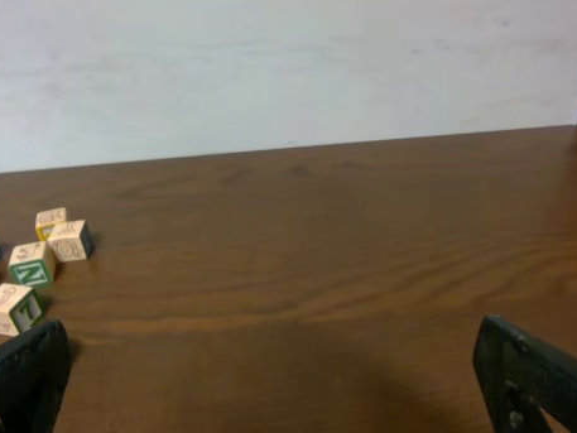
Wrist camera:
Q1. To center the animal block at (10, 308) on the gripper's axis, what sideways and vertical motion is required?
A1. left: 195 mm, down: 131 mm

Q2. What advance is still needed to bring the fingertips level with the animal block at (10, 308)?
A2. 177 mm

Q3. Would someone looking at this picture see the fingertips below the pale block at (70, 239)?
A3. yes

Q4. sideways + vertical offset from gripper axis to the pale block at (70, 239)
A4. left: 188 mm, down: 122 mm

